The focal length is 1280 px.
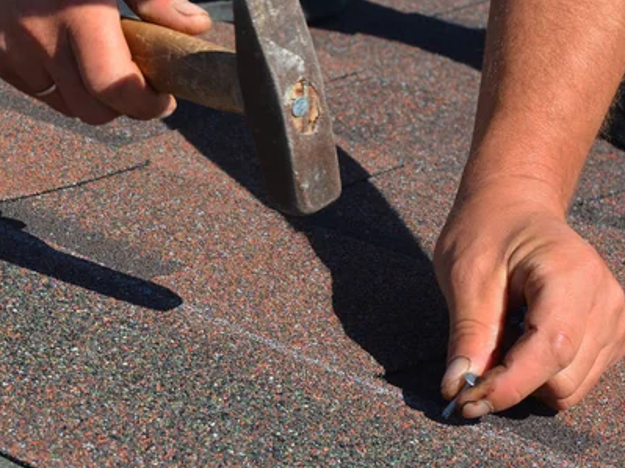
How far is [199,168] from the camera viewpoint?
2021 millimetres

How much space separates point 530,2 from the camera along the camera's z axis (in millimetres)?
1635

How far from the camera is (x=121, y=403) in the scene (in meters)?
1.33

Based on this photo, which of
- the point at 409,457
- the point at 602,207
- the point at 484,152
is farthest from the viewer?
the point at 602,207

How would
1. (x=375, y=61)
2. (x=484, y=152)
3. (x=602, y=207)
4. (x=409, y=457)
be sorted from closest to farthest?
(x=409, y=457) < (x=484, y=152) < (x=602, y=207) < (x=375, y=61)

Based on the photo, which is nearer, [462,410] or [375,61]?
[462,410]

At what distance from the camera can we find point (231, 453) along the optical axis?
50.3 inches

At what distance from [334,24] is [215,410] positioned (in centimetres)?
164

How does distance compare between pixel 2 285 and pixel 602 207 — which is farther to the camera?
pixel 602 207

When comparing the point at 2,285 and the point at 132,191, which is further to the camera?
the point at 132,191

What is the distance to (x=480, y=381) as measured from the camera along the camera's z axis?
1.40 m

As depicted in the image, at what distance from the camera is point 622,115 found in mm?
2415

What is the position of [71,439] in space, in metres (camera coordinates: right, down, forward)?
(-0.24, 0.20, 1.27)

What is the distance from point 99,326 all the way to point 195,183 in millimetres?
490

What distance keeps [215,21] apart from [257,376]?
146 centimetres

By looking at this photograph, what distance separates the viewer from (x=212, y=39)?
2.57 meters

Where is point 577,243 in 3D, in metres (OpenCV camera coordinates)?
(0.30, 0.01, 1.46)

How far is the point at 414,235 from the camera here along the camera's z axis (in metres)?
1.89

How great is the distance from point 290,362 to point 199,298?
0.19m

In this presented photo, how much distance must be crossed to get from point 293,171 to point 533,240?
0.31 m

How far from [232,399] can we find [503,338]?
32cm

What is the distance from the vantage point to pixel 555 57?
1.62 m

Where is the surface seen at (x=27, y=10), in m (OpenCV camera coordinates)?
(-0.32, -0.25, 1.43)
